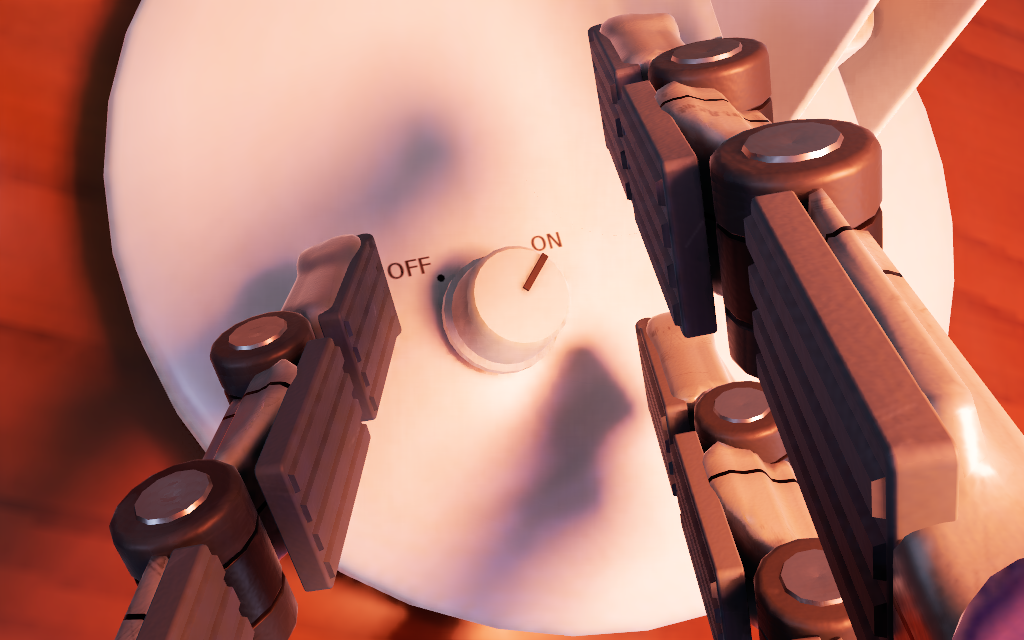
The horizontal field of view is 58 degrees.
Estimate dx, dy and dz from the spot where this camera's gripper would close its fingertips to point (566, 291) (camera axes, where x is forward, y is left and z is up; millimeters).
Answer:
(31, -12, 5)

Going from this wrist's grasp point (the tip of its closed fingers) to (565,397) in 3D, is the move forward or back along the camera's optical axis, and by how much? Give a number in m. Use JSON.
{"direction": "forward", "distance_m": 0.045}

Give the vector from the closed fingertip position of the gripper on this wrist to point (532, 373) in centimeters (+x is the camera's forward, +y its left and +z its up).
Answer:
(4.4, -0.6, -1.2)

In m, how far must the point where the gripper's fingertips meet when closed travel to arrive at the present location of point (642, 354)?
0.030

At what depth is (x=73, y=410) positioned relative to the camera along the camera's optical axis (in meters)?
0.197

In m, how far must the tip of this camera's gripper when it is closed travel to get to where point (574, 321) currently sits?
0.051

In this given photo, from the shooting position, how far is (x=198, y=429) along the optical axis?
18.2cm

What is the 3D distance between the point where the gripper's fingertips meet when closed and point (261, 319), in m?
0.037

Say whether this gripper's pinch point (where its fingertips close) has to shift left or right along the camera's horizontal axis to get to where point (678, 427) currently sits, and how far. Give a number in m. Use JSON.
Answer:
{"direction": "right", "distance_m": 0.028}

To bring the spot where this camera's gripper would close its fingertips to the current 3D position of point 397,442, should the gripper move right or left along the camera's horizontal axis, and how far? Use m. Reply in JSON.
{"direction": "left", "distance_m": 0.021}

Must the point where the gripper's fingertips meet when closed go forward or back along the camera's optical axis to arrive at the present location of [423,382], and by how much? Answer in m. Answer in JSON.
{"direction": "forward", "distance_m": 0.038}

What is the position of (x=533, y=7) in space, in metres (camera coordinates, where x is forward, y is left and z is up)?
(0.212, -0.005, 0.072)

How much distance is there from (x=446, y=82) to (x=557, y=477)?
0.289 ft

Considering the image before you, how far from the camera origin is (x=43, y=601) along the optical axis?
18.7 centimetres

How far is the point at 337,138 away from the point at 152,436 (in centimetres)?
7.6

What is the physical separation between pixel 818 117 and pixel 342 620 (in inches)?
6.47

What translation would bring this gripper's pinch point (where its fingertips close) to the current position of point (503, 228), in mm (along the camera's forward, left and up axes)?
(49, 0, 18)

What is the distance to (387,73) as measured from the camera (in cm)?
19.8

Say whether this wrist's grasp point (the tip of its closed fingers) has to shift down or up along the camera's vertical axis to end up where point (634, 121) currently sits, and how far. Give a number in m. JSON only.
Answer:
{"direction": "up", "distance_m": 0.022}

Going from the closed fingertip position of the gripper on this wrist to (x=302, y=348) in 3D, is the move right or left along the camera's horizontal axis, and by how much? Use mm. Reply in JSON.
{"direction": "left", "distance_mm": 28}
